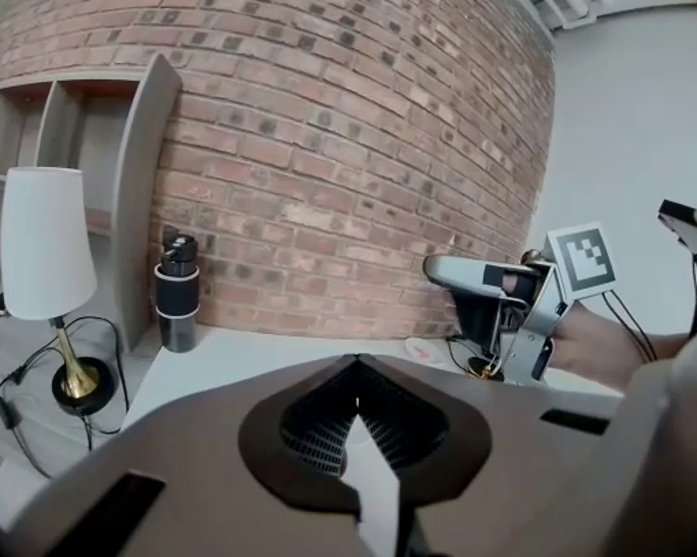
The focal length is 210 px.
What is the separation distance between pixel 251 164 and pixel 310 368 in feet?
1.52

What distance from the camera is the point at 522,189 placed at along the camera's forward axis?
685 millimetres

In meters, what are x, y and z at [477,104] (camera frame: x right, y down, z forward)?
(0.430, -0.572, 0.479)

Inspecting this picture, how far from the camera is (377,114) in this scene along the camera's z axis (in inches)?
16.66

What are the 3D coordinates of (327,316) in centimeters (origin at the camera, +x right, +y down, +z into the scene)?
(-6.1, 11.4, 61.1)

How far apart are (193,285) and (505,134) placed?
3.559ft

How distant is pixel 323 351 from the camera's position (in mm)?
584

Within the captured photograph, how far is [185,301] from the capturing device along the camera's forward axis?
357 mm

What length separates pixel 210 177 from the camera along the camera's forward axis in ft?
1.24

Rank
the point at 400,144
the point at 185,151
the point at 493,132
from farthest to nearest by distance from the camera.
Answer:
the point at 493,132, the point at 400,144, the point at 185,151

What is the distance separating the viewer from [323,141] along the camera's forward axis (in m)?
0.42

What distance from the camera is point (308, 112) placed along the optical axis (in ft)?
1.25

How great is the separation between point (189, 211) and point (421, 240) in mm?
627

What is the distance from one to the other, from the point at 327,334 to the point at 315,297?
0.459 feet

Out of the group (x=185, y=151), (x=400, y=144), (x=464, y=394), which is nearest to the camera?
(x=464, y=394)

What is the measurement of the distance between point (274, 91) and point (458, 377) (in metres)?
0.57

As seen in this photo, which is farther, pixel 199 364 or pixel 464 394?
pixel 199 364

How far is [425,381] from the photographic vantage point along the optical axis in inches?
3.24

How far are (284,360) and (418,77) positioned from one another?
84.9 centimetres

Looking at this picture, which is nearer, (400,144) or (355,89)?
(355,89)

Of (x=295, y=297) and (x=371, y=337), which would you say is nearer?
(x=295, y=297)

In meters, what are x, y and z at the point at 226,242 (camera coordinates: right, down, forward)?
(-0.288, -0.080, 0.446)

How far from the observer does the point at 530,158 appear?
63.9cm
